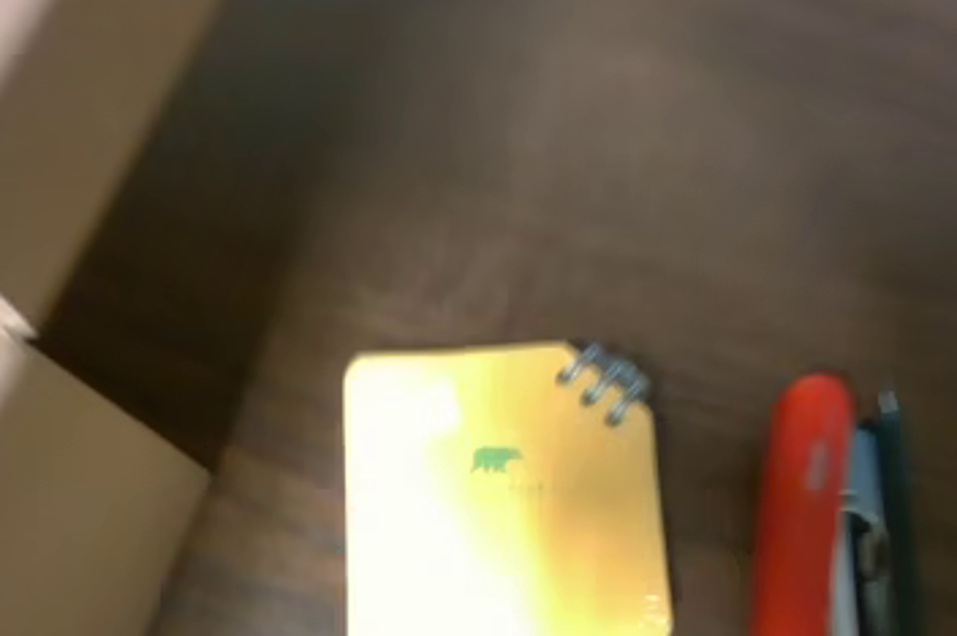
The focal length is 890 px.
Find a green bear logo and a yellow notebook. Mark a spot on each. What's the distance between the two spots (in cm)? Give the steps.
Green bear logo: pixel (493, 457), depth ≈ 22.9 cm
Yellow notebook: pixel (504, 534), depth ≈ 22.4 cm
Difference in the image plane ≈ 1.9 cm
Depth difference = 22.9 − 22.4 = 0.5 cm
Total distance = √(difference in the image plane² + depth difference²) = √(1.9² + 0.5²) = 2.0 cm
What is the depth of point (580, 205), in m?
0.259
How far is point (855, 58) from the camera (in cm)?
26.9
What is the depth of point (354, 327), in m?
0.251
